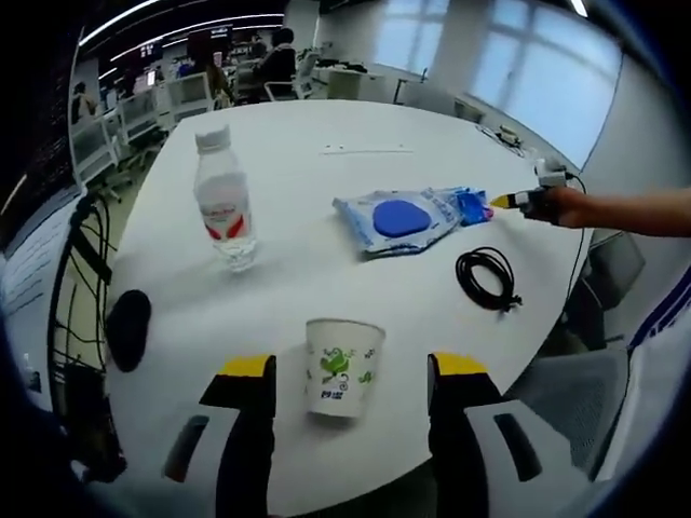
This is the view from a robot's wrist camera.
The camera depth at point (236, 176) is 17.7 cm.
The estimated depth of point (477, 287) from the camera is 29.4 cm.
Measured from the camera, point (204, 303) is 22.1 cm away.
The camera sees point (527, 323) at a depth of 27.5 cm.
The depth of point (370, 216) is 34.8 cm.
For point (235, 269) versus point (436, 193), closer to the camera is point (235, 269).
